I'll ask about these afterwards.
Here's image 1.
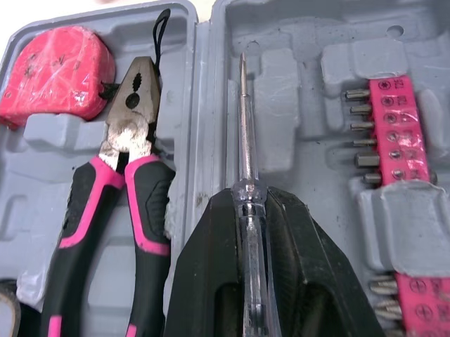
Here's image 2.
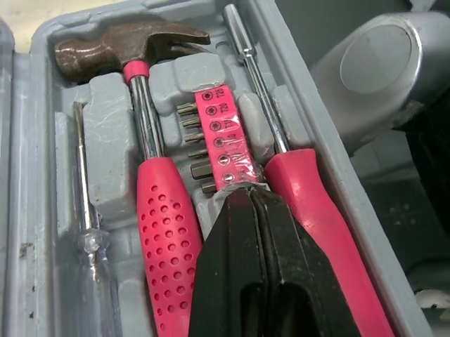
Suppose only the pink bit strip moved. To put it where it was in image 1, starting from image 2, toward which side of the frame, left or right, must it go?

Right.

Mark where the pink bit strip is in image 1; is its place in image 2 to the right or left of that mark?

Left.

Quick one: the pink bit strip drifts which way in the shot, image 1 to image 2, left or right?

Left.

